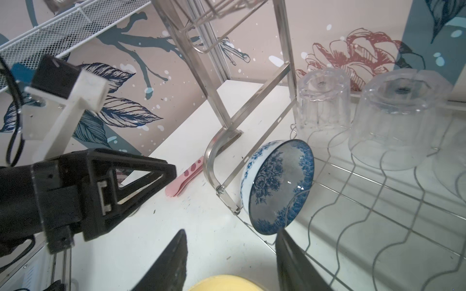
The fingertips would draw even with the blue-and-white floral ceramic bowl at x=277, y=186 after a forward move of 12 cm.
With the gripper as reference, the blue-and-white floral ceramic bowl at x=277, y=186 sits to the right.
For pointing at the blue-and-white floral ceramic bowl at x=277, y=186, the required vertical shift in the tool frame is down.
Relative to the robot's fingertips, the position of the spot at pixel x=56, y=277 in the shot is lower.
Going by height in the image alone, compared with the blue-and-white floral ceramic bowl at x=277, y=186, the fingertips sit lower.
